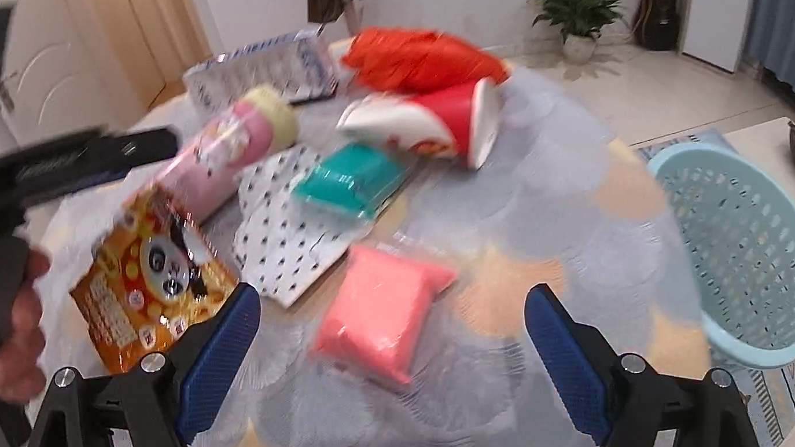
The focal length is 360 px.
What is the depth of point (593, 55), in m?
1.773
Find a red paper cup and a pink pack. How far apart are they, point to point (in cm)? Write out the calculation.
Red paper cup: at (455, 121), depth ≈ 18.2 cm
Pink pack: at (372, 325), depth ≈ 13.5 cm
Difference in the image plane ≈ 9.9 cm
Depth difference = 18.2 - 13.5 = 4.7 cm
Distance = √(difference in the image plane² + depth difference²) = √(9.9² + 4.7²) = 11.0 cm
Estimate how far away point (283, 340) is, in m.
0.159
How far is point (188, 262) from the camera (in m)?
0.174
